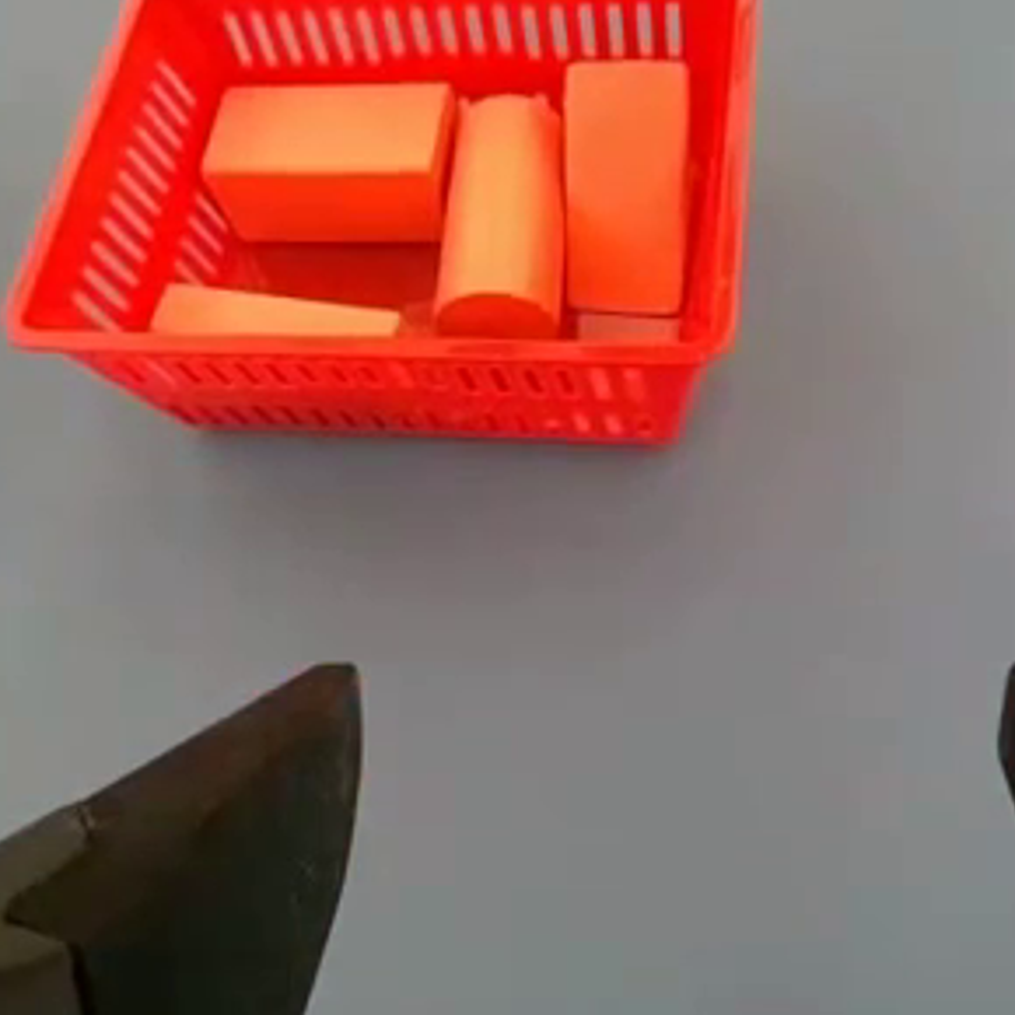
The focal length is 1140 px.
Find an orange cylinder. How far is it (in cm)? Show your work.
Position in the image: (502, 222)
Opposite edges: (444, 212), (563, 220)
Size in pixels = sqrt((563 - 444)^2 + (220 - 212)^2) = 119 px
True size: about 2.7 cm
Depth = focal length * true size / size in pixels = 1140 * 2.7 / 119 = 25.9 cm
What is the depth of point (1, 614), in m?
0.264
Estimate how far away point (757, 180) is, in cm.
28.8
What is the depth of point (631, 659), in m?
0.240
